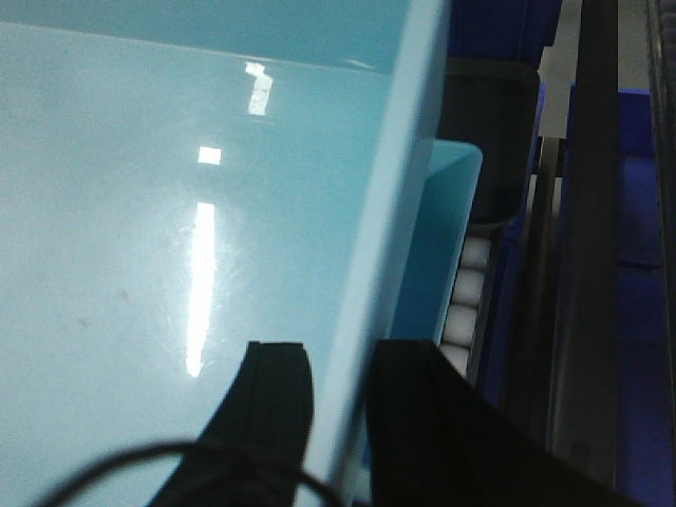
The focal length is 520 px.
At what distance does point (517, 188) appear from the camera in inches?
20.12

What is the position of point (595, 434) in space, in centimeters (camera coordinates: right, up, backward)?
(15.8, -12.2, -32.3)

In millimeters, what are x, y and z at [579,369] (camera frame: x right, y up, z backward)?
(161, -89, -350)

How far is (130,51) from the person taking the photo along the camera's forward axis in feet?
0.73

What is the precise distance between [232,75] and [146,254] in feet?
0.27

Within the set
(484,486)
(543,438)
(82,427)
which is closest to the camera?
(484,486)

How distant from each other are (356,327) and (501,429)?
38 mm

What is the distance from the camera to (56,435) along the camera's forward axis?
0.674 ft

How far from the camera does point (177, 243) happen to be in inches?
8.14

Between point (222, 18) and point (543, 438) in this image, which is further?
point (543, 438)

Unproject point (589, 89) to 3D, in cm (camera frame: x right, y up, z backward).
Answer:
(24.0, 14.0, -50.1)

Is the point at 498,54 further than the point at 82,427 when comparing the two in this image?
Yes

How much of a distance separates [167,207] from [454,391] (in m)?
0.15

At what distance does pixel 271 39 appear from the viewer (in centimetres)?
21.8

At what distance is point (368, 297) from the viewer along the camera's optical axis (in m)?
0.11

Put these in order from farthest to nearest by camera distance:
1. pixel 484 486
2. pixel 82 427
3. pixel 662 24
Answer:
pixel 662 24, pixel 82 427, pixel 484 486

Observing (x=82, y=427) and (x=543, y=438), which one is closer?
(x=82, y=427)

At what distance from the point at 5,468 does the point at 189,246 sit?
0.364 feet

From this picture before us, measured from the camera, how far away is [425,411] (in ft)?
0.29

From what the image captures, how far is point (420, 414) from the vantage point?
0.293ft

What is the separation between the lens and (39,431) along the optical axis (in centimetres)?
20.6

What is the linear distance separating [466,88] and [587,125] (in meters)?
0.15

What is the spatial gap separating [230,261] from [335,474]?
11.5 cm
